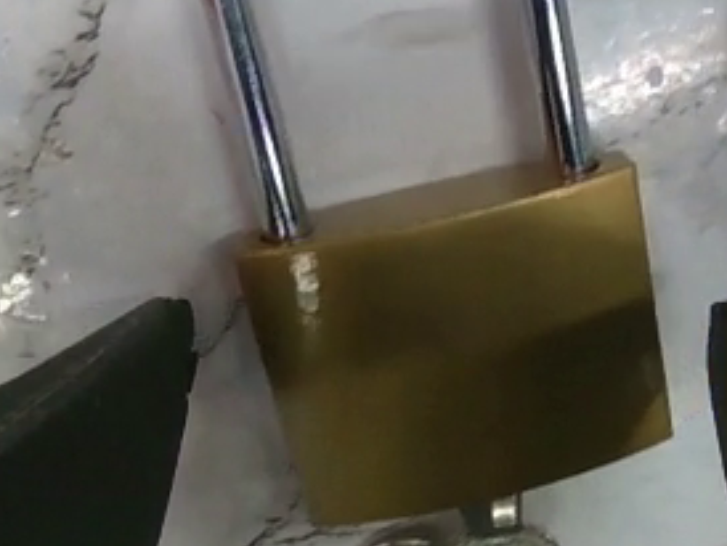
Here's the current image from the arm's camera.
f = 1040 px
The straight-line distance between the surface at (319,226) and the surface at (701,337) is 66 mm.
The straight-line distance between the surface at (462,237) and the surface at (526,72) is 27 mm.
The straight-line distance between the surface at (383,38) and the surface at (433,311) is 39 mm.
The distance from the camera to the surface at (526,72) is 148 mm.
The surface at (433,311) has a depth from the camera of 145 mm.
The surface at (62,157) has a depth from the camera of 148 mm.
Between the surface at (462,237) and the surface at (701,337), the one lying at greater depth is the surface at (701,337).
Relative to the camera, the surface at (383,38) sits at a depth of 144 mm.
